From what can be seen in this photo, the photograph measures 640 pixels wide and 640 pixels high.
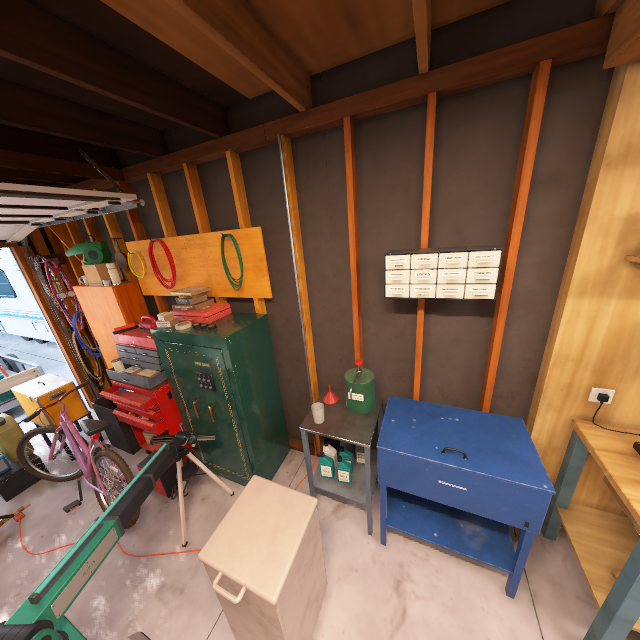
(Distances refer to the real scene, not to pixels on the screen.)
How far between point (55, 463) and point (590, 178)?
4654mm

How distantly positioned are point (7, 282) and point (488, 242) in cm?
857.5

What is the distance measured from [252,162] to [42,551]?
315.7 centimetres

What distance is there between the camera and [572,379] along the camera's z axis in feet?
4.237

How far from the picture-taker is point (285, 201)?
5.443 ft

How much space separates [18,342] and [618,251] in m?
10.537

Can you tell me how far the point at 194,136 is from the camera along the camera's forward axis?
1.755m

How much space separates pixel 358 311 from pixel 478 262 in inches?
29.03

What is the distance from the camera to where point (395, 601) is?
4.534 ft

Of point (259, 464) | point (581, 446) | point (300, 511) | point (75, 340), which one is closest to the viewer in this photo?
point (300, 511)

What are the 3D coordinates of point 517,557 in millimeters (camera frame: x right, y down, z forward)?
(1007, 1210, 1249)

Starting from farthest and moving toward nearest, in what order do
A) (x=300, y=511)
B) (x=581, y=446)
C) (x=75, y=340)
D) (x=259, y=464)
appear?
(x=75, y=340) > (x=259, y=464) > (x=581, y=446) > (x=300, y=511)

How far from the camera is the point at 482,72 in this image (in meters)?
1.033

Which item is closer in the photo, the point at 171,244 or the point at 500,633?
the point at 500,633

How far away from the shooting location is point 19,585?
1.604m

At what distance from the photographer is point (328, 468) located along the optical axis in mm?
1746

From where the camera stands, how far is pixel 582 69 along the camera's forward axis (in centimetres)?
98.5

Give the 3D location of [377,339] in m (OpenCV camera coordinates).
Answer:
(0.410, 0.139, 1.748)

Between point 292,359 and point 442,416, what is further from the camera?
point 292,359

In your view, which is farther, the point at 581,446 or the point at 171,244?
the point at 171,244

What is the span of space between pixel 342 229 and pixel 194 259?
1266mm

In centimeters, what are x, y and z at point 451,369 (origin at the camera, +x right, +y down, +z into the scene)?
(86.7, 32.6, 161.5)

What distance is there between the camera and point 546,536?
1580 mm
